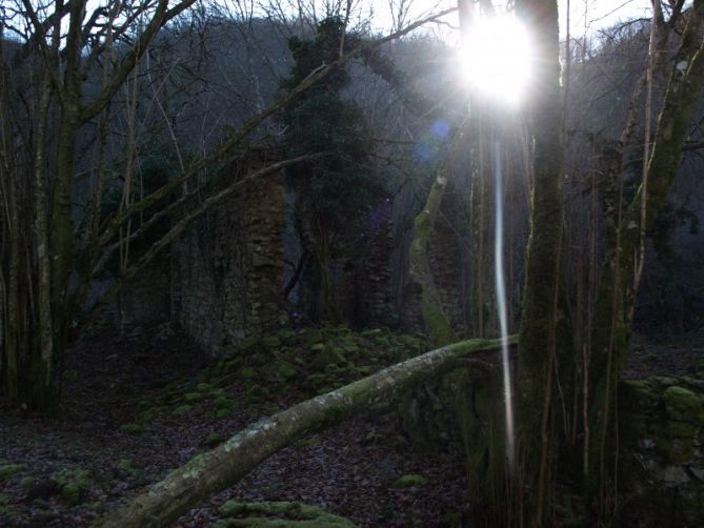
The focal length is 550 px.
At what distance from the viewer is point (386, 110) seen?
8.48 metres

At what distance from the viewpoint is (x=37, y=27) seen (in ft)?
18.5

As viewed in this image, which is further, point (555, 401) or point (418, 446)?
point (418, 446)

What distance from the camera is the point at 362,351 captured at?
723 cm

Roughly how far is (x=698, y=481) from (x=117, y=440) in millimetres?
4831

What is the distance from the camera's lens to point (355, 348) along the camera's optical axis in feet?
23.7

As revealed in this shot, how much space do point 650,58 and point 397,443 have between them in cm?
357

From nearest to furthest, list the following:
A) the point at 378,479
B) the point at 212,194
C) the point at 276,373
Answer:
the point at 378,479 → the point at 276,373 → the point at 212,194

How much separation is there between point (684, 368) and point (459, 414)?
17.0 feet

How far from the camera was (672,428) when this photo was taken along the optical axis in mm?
3143

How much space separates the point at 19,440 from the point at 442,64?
6.34 m

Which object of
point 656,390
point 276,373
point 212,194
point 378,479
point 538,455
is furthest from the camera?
point 212,194

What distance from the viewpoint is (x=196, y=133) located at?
42.1 feet

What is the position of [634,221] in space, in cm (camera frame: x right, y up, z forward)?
(164, 25, 318)

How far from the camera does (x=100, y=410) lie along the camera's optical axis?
6832 mm

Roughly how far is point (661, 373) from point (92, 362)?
10.2 m

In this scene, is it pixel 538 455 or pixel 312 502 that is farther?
pixel 312 502

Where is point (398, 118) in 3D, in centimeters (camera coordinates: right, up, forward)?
(139, 437, 1642)

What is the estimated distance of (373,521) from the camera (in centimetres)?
354

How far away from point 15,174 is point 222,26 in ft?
10.9

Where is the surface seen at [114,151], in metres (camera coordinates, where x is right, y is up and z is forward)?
(-7.51, 3.54, 17.28)

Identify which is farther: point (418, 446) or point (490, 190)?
point (418, 446)

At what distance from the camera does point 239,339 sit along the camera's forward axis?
912 cm
